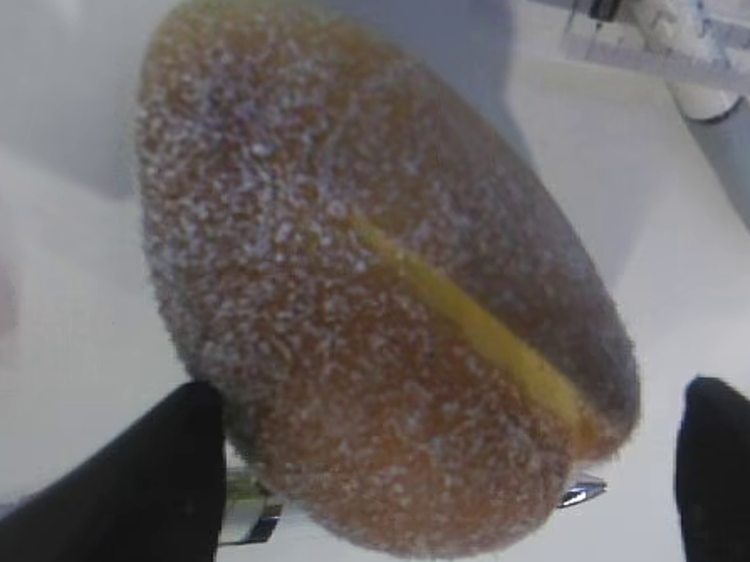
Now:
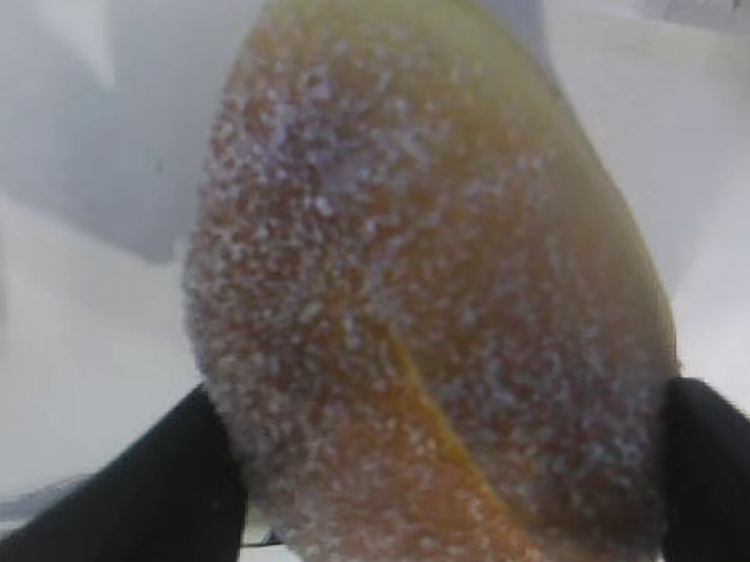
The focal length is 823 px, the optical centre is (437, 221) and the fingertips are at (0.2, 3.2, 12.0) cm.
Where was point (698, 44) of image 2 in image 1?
[619, 83]
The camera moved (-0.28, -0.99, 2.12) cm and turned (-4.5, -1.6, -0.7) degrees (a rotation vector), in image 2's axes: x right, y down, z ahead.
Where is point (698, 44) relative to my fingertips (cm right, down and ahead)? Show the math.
In image 1: (619, 83)
Lens distortion: small
Corrected for the turn = (619, 83) rotated by (4.5, 1.6, 0.7) degrees = (649, 17)
Disparity in x = 649 - 698 = -49 px
Pixels from centre = 649 - 437 = 212 px
Depth = (focal length * move right - pixels from centre * move ahead) / disparity = (823 * (-0.28) - 212 * 2.12) / (-49) = (-230.44 - 449.44) / (-49) = -679.88 / (-49) = 13.9 cm
Right of the camera = (x - centre x) * depth / focal length = (698 - 437) * 13.9 / 823 = 4.4 cm
Down from the camera = (y - centre y) * depth / focal length = (44 - 221) * 13.9 / 823 = -3.0 cm
Offset = (right, down, depth) - fingertips = (4.4, -3.0, 13.9) - (0.2, 3.2, 12.0) = (4.2, -6.2, 1.9) cm
Between the fingers? no
